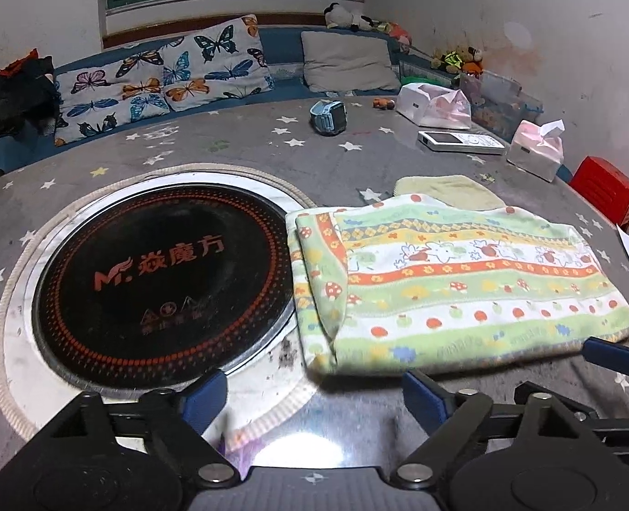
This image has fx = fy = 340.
(1) Need depth of the gray star-printed counter seen at (x=222, y=153) from the camera.
Solution: about 15.5 inches
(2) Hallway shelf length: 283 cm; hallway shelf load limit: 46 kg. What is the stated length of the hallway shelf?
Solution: The stated length of the hallway shelf is 283 cm.
(3) the depth at the round black hotplate seen at (x=162, y=281)?
Solution: about 9.4 inches
(4) Say how far the surface at (x=571, y=94) is from the round black hotplate seen at (x=162, y=281).
Solution: about 76.6 inches
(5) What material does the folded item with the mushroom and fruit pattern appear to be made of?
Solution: It appears to be made of soft fabric.
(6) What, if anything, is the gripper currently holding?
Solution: Nothing
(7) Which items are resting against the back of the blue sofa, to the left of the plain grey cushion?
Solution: White cushions with butterfly prints
